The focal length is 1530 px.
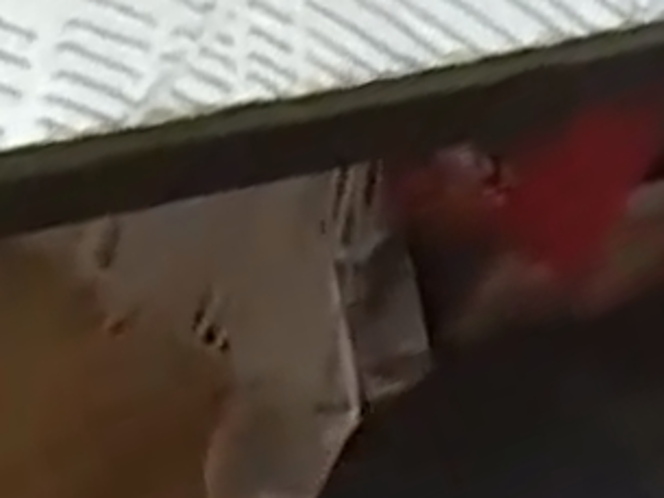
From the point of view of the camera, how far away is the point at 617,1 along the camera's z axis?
0.356m

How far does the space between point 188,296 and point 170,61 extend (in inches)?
24.63

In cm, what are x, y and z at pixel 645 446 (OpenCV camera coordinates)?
(23.3, 14.9, 119.7)

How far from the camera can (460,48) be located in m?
0.346

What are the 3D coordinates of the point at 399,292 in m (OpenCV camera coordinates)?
(0.056, 0.037, 1.336)

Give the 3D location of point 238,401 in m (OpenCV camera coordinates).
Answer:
(-0.061, 0.098, 0.987)

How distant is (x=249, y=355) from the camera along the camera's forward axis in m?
0.978

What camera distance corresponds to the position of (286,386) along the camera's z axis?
0.991 meters

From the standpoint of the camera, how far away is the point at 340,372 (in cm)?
100.7

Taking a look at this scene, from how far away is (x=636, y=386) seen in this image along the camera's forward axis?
1181mm

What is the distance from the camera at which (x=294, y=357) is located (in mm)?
991

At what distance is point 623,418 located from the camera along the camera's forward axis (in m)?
1.195

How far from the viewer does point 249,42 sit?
338mm
